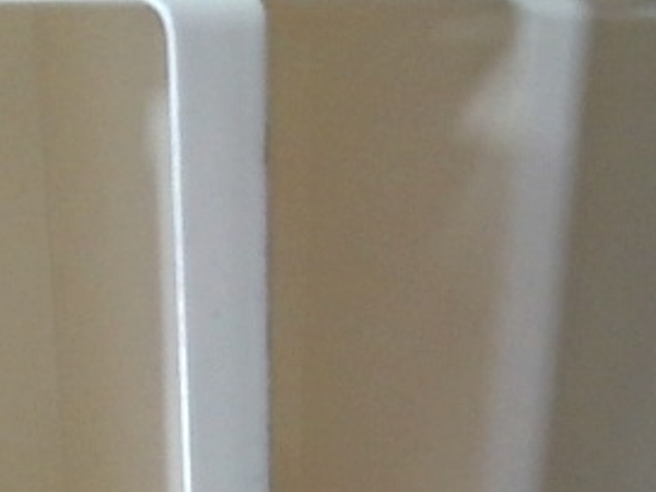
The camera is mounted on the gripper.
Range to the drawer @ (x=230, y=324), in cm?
12.4 centimetres
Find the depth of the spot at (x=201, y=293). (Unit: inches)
4.8 inches
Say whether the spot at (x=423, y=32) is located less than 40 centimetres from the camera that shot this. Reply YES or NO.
YES
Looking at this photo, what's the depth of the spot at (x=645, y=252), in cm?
22.6 centimetres
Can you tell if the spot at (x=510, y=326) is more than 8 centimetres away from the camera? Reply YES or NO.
YES
